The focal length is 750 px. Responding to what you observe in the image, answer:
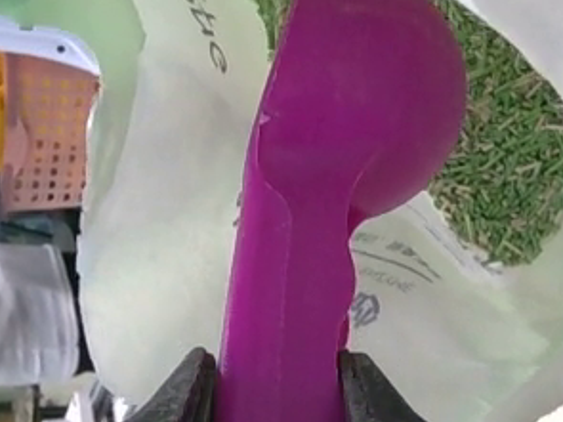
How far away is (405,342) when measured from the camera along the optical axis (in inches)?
6.49

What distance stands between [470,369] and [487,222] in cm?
3.3

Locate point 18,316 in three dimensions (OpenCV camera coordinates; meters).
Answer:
(-0.536, 0.215, 1.527)

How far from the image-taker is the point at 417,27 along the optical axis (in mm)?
158

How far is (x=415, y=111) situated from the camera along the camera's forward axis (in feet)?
0.51

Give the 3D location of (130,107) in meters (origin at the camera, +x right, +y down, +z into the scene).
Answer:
(-0.033, -0.022, 0.168)

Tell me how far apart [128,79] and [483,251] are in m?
0.09

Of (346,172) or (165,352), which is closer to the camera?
(346,172)

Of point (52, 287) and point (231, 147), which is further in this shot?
point (52, 287)

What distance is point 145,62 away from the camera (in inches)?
6.62

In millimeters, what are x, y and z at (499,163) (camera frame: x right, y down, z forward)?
(47, -10, 162)

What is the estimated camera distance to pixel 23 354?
1531 millimetres

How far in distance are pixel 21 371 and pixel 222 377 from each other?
5.067 ft

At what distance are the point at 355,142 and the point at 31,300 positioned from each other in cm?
151.4

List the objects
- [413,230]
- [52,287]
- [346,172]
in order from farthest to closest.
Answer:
[52,287] > [413,230] > [346,172]

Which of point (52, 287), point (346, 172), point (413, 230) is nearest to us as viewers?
point (346, 172)

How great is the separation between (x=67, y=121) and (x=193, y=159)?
911mm

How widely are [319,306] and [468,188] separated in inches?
2.07

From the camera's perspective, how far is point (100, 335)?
17.6 cm

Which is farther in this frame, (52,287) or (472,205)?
(52,287)

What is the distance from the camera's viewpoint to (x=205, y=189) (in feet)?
0.57

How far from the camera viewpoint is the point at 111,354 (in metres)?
0.17

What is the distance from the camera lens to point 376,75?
0.15 m
